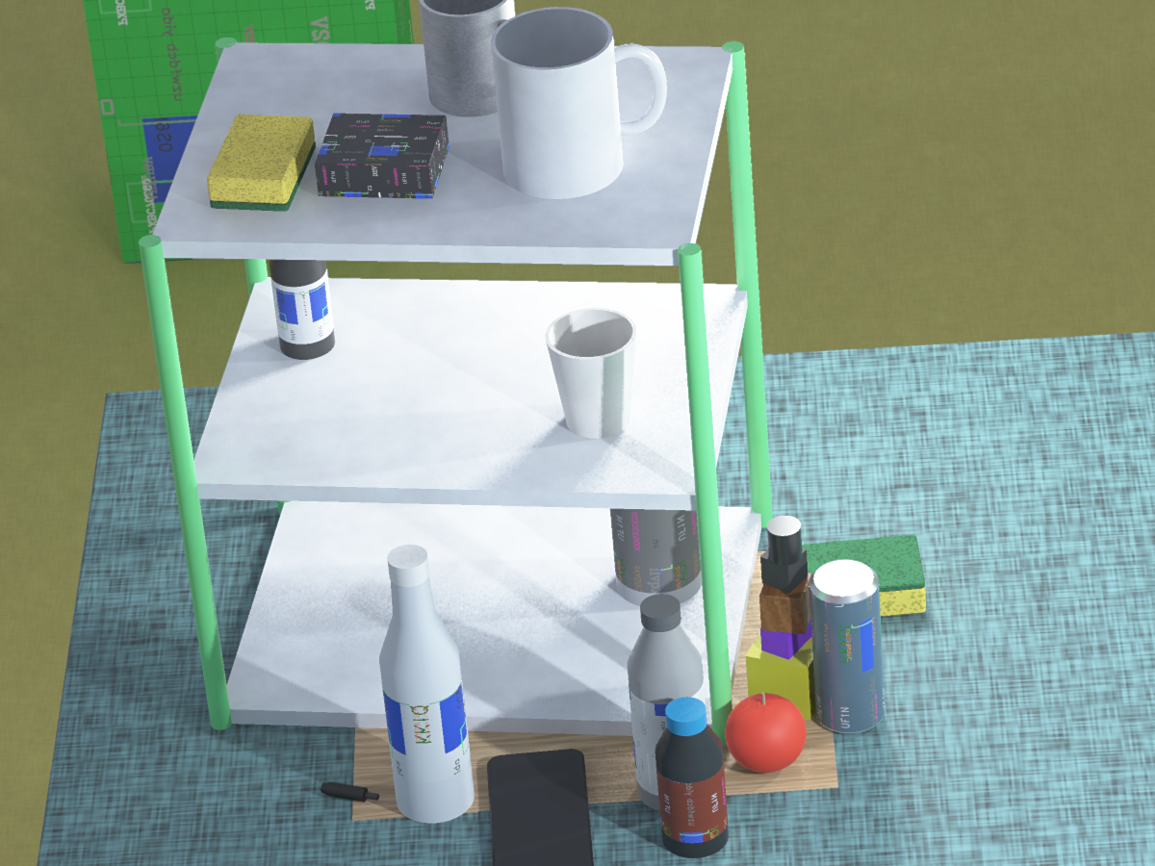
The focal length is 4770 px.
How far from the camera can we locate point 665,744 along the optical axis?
352.8cm

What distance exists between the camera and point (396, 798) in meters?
3.645

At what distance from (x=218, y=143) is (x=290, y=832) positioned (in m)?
0.526

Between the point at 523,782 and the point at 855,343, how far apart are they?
2.168 meters

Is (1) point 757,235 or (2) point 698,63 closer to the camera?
(2) point 698,63

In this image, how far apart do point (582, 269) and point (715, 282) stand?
0.559 feet

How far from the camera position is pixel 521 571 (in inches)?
151.72

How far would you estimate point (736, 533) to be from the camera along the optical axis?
387.4 cm

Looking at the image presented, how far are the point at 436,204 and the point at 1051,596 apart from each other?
25.30 inches

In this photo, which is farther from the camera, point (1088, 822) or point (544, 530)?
point (544, 530)

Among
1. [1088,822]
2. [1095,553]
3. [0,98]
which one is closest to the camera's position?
[1088,822]

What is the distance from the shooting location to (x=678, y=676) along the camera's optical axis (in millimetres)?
3545

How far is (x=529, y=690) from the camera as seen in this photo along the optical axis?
372.6 centimetres

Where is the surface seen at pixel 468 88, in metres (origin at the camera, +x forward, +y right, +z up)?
(3.578, -0.082, 0.259)

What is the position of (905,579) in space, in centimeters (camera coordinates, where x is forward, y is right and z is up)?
(378.0, 26.0, -11.6)

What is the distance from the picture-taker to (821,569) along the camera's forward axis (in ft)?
11.903

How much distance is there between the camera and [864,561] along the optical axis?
3.804 m
